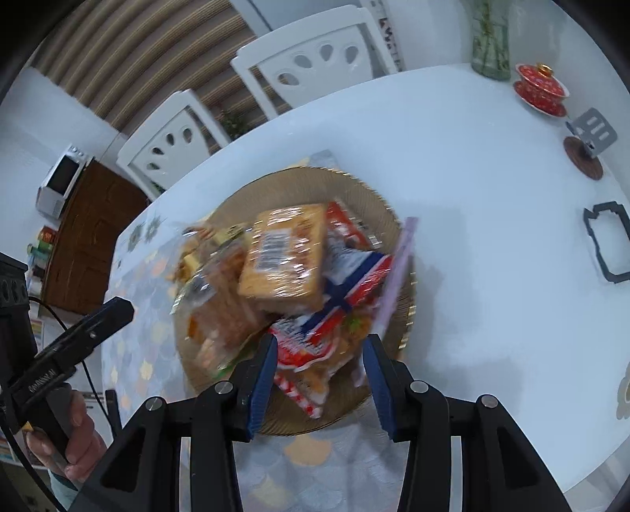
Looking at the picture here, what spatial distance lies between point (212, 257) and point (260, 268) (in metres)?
0.052

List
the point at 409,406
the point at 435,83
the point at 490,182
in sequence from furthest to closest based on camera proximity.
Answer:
the point at 435,83 → the point at 490,182 → the point at 409,406

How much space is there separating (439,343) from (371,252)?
115mm

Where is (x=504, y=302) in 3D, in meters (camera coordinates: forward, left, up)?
(0.195, -0.193, -0.025)

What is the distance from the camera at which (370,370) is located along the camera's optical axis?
0.102m

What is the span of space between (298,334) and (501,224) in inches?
9.91

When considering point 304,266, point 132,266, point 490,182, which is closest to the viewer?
point 304,266

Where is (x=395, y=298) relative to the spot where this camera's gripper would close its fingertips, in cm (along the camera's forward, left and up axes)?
(4.3, -5.7, 2.2)

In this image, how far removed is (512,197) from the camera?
218mm

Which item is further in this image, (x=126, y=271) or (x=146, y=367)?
(x=126, y=271)

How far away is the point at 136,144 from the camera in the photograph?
20.38 inches

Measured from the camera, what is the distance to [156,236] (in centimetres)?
48.8

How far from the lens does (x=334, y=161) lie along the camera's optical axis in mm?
333

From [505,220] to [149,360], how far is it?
1.952 ft

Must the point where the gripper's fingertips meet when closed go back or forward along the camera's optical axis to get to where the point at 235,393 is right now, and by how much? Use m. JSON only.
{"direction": "back", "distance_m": 0.055}

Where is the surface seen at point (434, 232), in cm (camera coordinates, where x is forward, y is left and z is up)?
(24.7, -13.2, 5.0)

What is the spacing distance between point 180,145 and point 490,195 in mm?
776

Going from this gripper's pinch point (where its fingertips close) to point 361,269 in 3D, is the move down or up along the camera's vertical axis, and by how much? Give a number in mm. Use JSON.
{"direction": "up", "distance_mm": 43}

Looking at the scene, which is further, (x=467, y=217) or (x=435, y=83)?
(x=435, y=83)

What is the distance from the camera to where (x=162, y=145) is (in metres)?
0.561

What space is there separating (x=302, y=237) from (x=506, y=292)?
0.698 feet

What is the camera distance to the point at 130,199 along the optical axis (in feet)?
4.458

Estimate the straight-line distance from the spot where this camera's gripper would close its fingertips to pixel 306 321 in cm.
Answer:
6.3

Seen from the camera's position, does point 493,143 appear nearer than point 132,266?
Yes

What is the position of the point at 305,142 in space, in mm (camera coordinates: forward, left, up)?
(375, 17, 232)

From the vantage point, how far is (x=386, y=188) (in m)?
0.288

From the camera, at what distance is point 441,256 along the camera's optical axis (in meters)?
0.237
